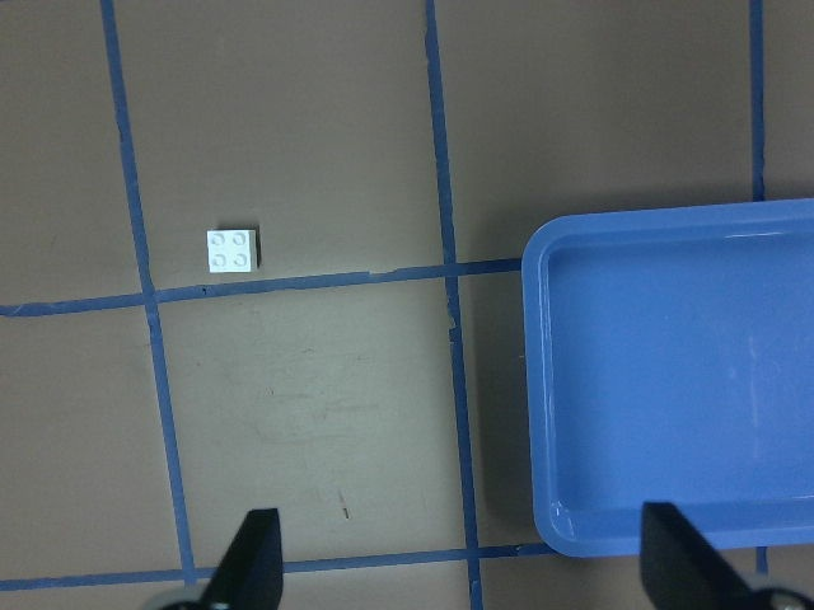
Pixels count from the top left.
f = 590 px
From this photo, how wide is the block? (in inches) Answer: Looks like 1.4 inches.
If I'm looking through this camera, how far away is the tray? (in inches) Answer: 18.2 inches from the camera.
